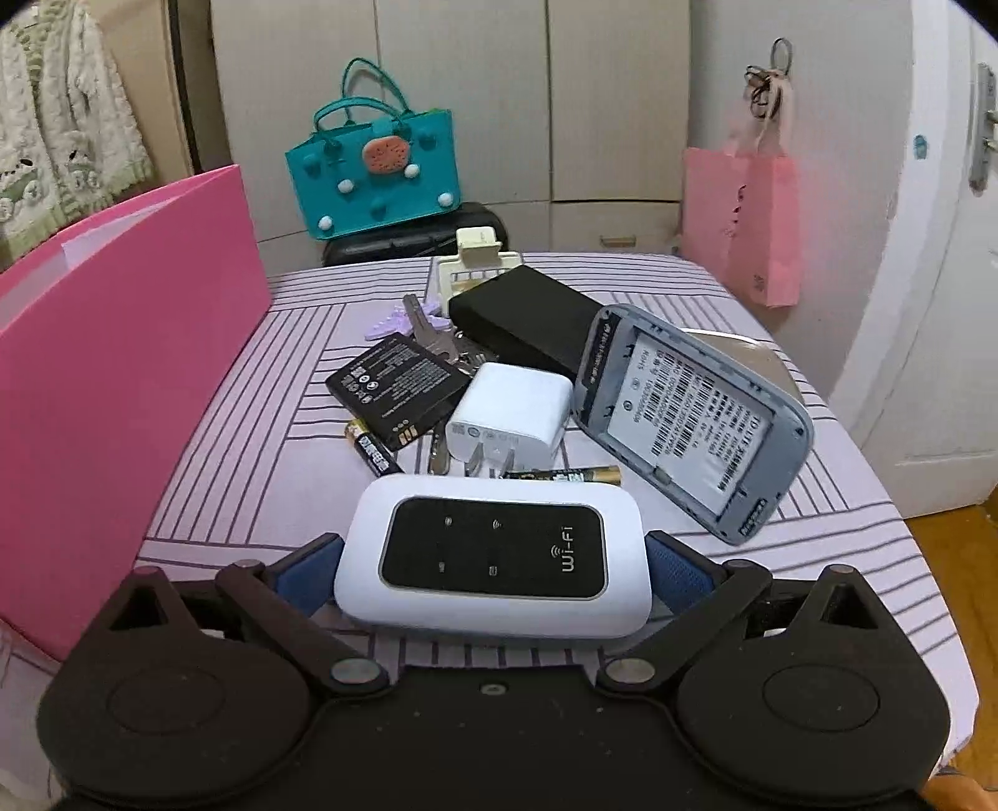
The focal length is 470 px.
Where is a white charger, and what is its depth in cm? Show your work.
Position in the image: (515, 412)
Opposite edges: (452, 414), (564, 431)
Apparent size = √((564 - 452)² + (431 - 414)²) = 113 px
Real size ≈ 4.4 cm
Depth = focal length · real size / apparent size = 470 · 4.4 / 113 = 18.3 cm
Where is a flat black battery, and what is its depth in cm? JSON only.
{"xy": [400, 387], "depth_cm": 21.0}
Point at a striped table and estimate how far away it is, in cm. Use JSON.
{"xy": [250, 437], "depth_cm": 20.4}
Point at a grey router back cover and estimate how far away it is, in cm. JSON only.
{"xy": [693, 425], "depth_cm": 15.7}
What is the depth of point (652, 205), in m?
1.021
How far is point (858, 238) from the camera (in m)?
0.478
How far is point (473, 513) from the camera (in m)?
0.152
